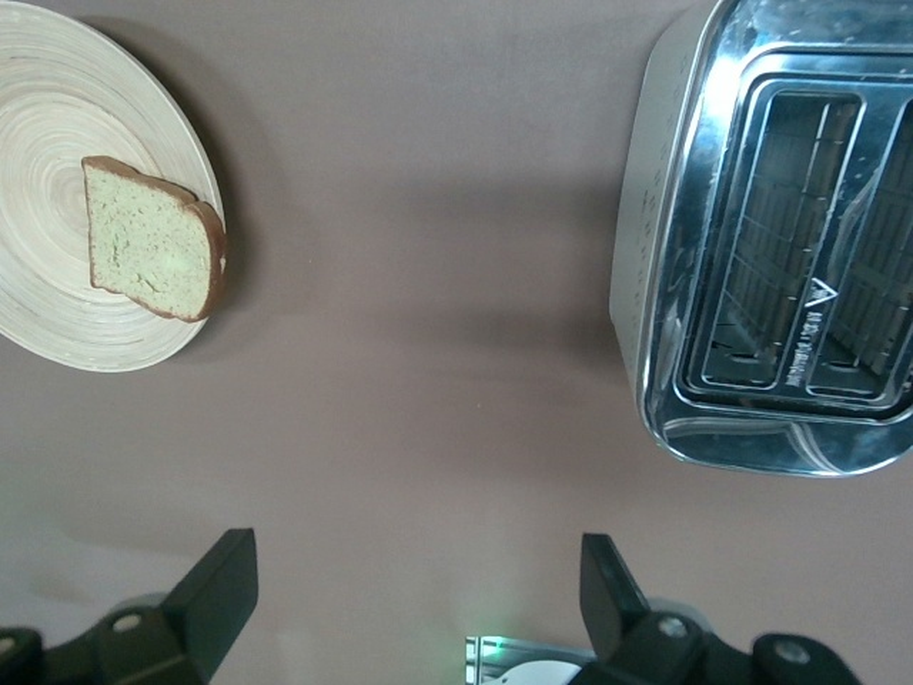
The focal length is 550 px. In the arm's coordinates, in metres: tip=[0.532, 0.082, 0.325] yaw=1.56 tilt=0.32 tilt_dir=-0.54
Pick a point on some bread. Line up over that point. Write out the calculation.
Bread: at (157, 239)
Where the gripper would land: (506, 269)
Gap right in the picture: about -0.284 m
Gap up in the picture: about 0.030 m
Picture right, in the arm's axes = (cos(yaw), sin(yaw)) = (cos(1.56), sin(1.56)) = (0.011, 1.000)
Picture up, in the arm's axes = (-sin(yaw), cos(yaw)) = (-1.000, 0.011)
Move = gap right * picture right + gap up * picture up = -0.284 * (0.011, 1.000) + 0.030 * (-1.000, 0.011) = (-0.033, -0.284) m
New position = tip + move = (0.532, 0.082) + (-0.033, -0.284) = (0.499, -0.202) m
Length of the move = sqrt((-0.033)^2 + (-0.284)^2) = 0.286 m
Already lined up (within 0.02 m)? 0.286 >= 0.02, so no
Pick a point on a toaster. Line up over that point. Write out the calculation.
Toaster: at (762, 296)
Where the gripper would land: (506, 269)
Gap right in the picture: about 0.152 m
Gap up in the picture: about 0.026 m, ignoring height (the point only appears below the landing spot because of the viewpoint)
Picture right, in the arm's axes = (cos(yaw), sin(yaw)) = (cos(1.56), sin(1.56)) = (0.011, 1.000)
Picture up, in the arm's axes = (-sin(yaw), cos(yaw)) = (-1.000, 0.011)
Move = gap right * picture right + gap up * picture up = 0.152 * (0.011, 1.000) + 0.026 * (-1.000, 0.011) = (-0.024, 0.152) m
New position = tip + move = (0.532, 0.082) + (-0.024, 0.152) = (0.508, 0.234) m
Length of the move = sqrt((-0.024)^2 + 0.152^2) = 0.154 m
Already lined up (within 0.02 m)? 0.154 >= 0.02, so no
